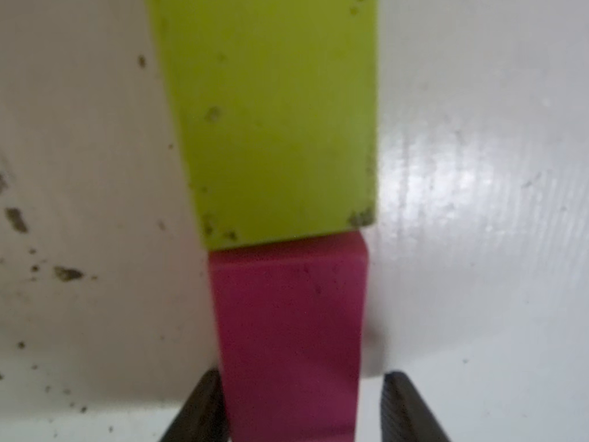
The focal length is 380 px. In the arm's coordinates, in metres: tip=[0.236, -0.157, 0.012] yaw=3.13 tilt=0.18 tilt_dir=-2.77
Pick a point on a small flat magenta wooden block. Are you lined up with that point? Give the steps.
Small flat magenta wooden block: at (289, 337)
Spot straight below the gripper: (308, 390)
Offset right in the image ≈ -0.005 m
Offset up in the image ≈ 0.029 m
Image right, in the arm's axes = (cos(yaw), sin(yaw)) = (cos(3.13), sin(3.13)) = (-1.000, 0.012)
Image up, in the arm's axes = (-sin(yaw), cos(yaw)) = (-0.012, -1.000)
Move = offset right × image right + offset up × image up = -0.005 × (-1.000, 0.012) + 0.029 × (-0.012, -1.000) = (0.005, -0.029) m
New position = tip + move = (0.236, -0.157) + (0.005, -0.029) = (0.241, -0.186) m
Distance to move = √(0.005² + (-0.029)²) = 0.029 m
Lined up (within 0.02 m)? 0.029 ≥ 0.02, so no
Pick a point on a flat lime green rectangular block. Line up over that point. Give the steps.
Flat lime green rectangular block: at (259, 38)
Spot straight below the gripper: (308, 390)
Offset right in the image ≈ -0.009 m
Offset up in the image ≈ 0.079 m
Image right, in the arm's axes = (cos(yaw), sin(yaw)) = (cos(3.13), sin(3.13)) = (-1.000, 0.012)
Image up, in the arm's axes = (-sin(yaw), cos(yaw)) = (-0.012, -1.000)
Move = offset right × image right + offset up × image up = -0.009 × (-1.000, 0.012) + 0.079 × (-0.012, -1.000) = (0.008, -0.079) m
New position = tip + move = (0.236, -0.157) + (0.008, -0.079) = (0.244, -0.236) m
Distance to move = √(0.008² + (-0.079)²) = 0.079 m
Lined up before moving (within 0.02 m)? 0.079 ≥ 0.02, so no
